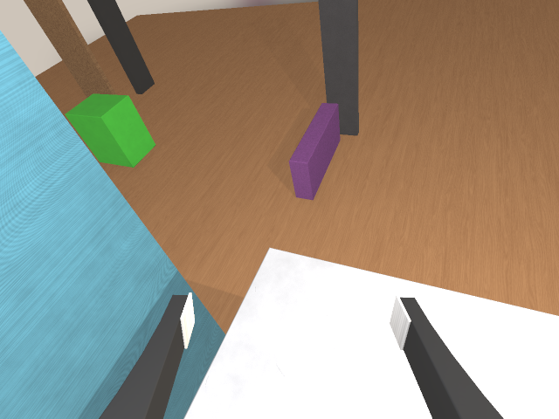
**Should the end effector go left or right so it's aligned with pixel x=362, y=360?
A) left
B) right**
B

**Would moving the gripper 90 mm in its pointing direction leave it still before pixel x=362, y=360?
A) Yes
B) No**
A

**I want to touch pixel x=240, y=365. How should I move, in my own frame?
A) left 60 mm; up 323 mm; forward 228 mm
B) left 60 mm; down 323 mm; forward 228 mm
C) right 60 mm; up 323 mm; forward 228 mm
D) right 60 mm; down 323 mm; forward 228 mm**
B

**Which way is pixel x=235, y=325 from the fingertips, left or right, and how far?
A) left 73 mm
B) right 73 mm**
A

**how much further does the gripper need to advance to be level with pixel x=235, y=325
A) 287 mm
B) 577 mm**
A

